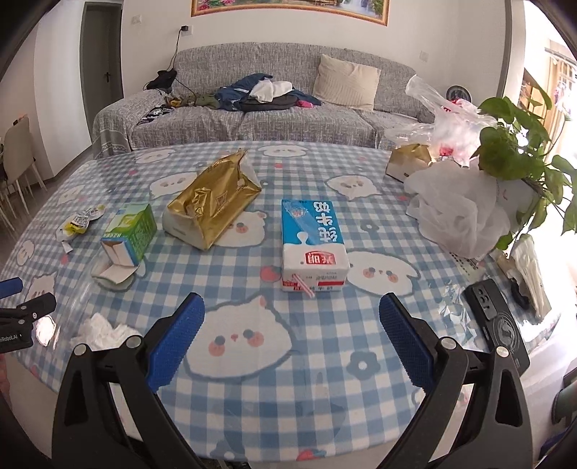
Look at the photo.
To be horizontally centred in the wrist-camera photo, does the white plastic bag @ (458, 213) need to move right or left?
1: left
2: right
1
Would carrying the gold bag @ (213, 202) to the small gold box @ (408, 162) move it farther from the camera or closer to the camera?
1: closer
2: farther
2
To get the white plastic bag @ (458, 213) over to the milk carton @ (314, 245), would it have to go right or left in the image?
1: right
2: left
2
